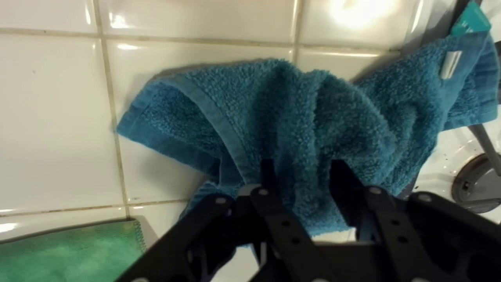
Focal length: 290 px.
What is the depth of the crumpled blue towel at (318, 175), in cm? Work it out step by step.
Actual span ≈ 9.1 cm
Edges: (304, 72), (327, 232)
Span in the image = √((327 - 304)² + (232 - 72)²) = 162 px
Depth = focal length · actual span / span in the image = 290 · 9.1 / 162 = 16.3 cm
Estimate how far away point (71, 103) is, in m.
0.16
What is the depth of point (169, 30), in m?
0.16
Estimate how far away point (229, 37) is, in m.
0.17
